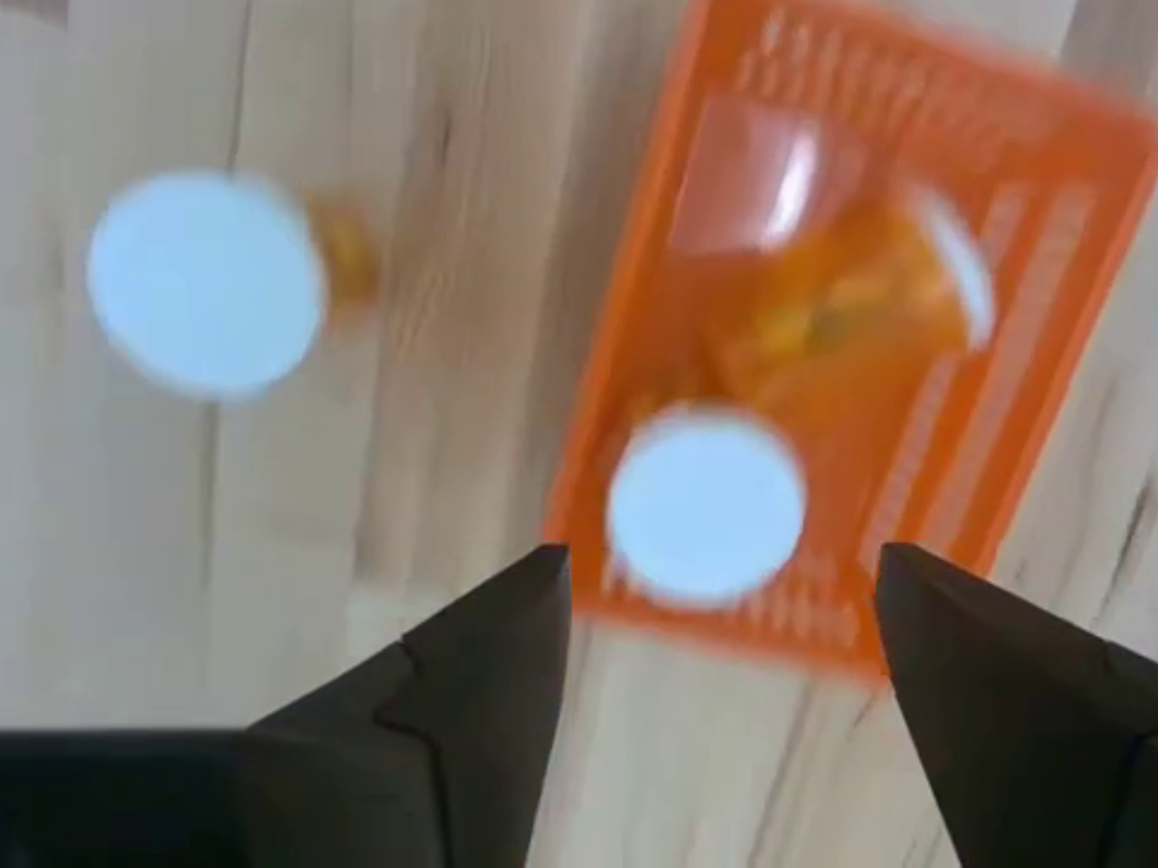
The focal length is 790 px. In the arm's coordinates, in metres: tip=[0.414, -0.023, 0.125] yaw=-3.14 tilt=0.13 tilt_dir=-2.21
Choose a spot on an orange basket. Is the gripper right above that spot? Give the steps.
Orange basket: pixel (823, 85)
Where the gripper would land: (672, 444)
Error right in the picture: about 0.040 m
Error up in the picture: about 0.082 m
Picture right, in the arm's axes = (cos(yaw), sin(yaw)) = (cos(-3.14), sin(-3.14)) = (-1.000, -0.002)
Picture up, in the arm's axes = (-sin(yaw), cos(yaw)) = (0.002, -1.000)
Move = error right * picture right + error up * picture up = 0.040 * (-1.000, -0.002) + 0.082 * (0.002, -1.000) = (-0.040, -0.082) m
New position = tip + move = (0.414, -0.023) + (-0.040, -0.082) = (0.374, -0.105) m
Length of the move = sqrt((-0.040)^2 + (-0.082)^2) = 0.091 m
Lined up (within 0.02 m)? 0.091 >= 0.02, so no
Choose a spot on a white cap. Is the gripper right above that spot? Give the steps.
White cap: pixel (206, 273)
Where the gripper would land: (672, 444)
Error right in the picture: about -0.096 m
Error up in the picture: about 0.037 m
Picture right, in the arm's axes = (cos(yaw), sin(yaw)) = (cos(-3.14), sin(-3.14)) = (-1.000, -0.002)
Picture up, in the arm's axes = (-sin(yaw), cos(yaw)) = (0.002, -1.000)
Move = error right * picture right + error up * picture up = -0.096 * (-1.000, -0.002) + 0.037 * (0.002, -1.000) = (0.096, -0.037) m
New position = tip + move = (0.414, -0.023) + (0.096, -0.037) = (0.510, -0.060) m
Length of the move = sqrt(0.096^2 + (-0.037)^2) = 0.103 m
Lined up (within 0.02 m)? 0.103 >= 0.02, so no
